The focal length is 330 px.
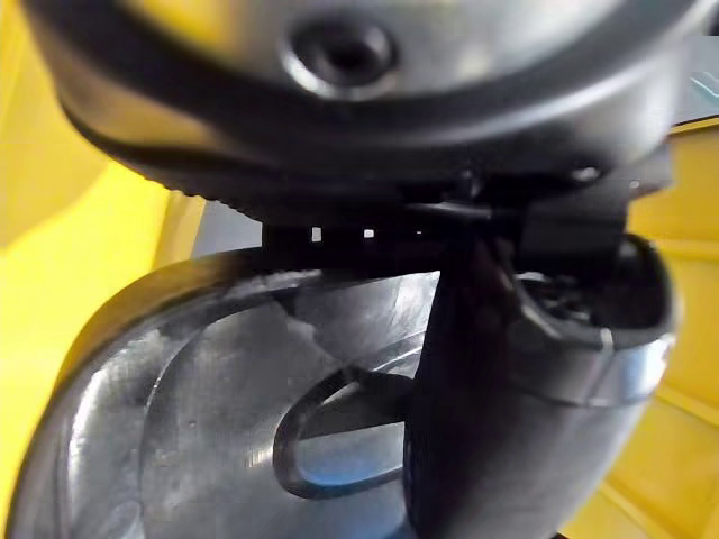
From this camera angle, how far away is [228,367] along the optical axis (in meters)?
0.10

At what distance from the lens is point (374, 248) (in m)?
0.10

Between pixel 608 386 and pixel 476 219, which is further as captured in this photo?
pixel 476 219

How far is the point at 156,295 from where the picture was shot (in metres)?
0.09

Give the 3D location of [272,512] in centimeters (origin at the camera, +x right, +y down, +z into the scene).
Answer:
(-3.7, 8.1, 12.3)

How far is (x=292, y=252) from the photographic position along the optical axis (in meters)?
0.10

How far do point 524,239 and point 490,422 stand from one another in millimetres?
37

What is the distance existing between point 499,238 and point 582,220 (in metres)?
0.01

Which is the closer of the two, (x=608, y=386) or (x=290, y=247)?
(x=608, y=386)

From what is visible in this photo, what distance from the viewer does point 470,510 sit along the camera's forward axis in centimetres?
7.8

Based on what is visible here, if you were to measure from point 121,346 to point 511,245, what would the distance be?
0.10 m

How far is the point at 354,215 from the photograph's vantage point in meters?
0.08

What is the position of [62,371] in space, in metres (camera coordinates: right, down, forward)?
(-0.080, 0.021, 0.086)

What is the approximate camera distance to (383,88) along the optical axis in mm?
46

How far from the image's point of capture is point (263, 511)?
4.79 inches

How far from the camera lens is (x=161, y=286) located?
9.7 cm

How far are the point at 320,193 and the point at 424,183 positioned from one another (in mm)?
20

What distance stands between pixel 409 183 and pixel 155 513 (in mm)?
120

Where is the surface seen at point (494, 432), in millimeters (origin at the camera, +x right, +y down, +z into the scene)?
(24, 29, 68)

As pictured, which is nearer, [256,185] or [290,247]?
[256,185]
